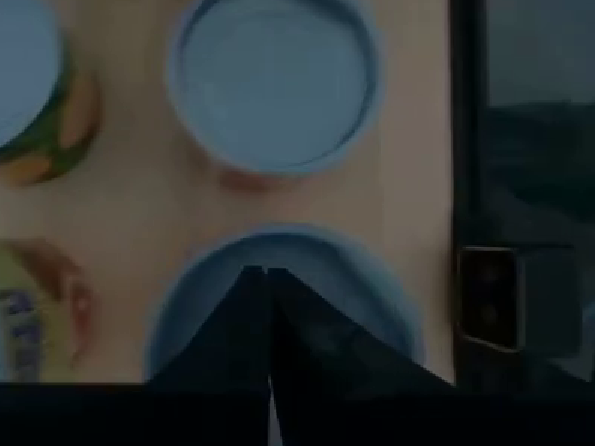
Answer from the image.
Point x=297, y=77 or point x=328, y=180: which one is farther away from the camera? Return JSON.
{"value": "point x=328, y=180"}

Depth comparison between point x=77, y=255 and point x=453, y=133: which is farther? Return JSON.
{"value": "point x=453, y=133"}

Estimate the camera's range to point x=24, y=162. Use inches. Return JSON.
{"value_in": 6.0}

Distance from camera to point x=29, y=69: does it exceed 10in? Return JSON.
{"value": false}

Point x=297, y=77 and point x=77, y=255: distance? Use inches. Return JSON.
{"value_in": 4.7}

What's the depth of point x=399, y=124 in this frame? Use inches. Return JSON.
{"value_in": 9.9}

